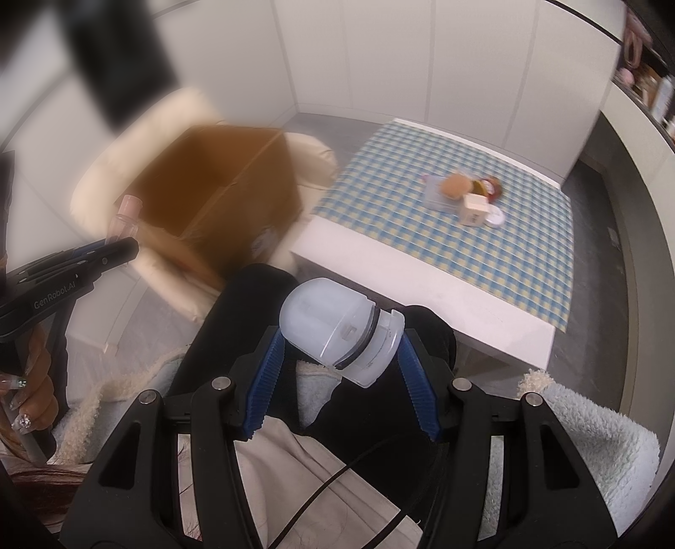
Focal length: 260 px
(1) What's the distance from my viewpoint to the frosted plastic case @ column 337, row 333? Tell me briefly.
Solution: About 11.1 centimeters.
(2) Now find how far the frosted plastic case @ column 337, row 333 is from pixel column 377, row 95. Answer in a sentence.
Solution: It comes to 156.6 centimeters.
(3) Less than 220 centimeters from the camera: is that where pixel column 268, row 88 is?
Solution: yep
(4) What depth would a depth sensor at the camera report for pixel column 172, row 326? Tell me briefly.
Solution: Somewhere near 100.6 centimeters.
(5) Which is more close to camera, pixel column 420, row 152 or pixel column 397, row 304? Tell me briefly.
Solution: Pixel column 397, row 304, it seems.
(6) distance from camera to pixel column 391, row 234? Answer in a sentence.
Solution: Its depth is about 51.2 centimeters.
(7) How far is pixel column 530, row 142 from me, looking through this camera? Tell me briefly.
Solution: 100.8 centimeters or so.
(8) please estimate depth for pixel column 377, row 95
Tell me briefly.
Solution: Roughly 124.4 centimeters from the viewpoint.
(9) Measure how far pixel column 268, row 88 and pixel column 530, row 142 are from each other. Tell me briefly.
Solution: About 152.9 centimeters.
